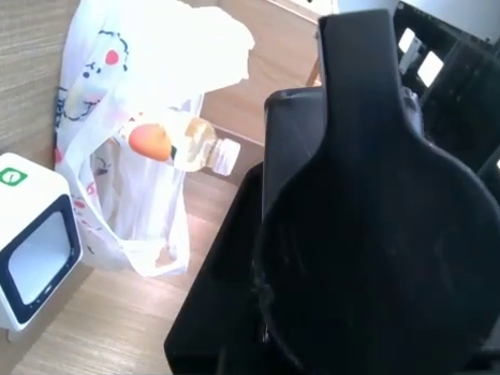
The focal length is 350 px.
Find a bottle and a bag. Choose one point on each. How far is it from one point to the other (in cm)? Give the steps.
Bottle: at (170, 135), depth ≈ 37.2 cm
Bag: at (143, 66), depth ≈ 34.0 cm
Gap across the image ≈ 6.5 cm
Depth gap = 37.2 - 34.0 = 3.2 cm
Straight-line distance = √(gap across the image² + depth gap²) = √(6.5² + 3.2²) = 7.2 cm
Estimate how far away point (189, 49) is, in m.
0.346
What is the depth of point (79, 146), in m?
0.309
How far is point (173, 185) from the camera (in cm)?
51.9
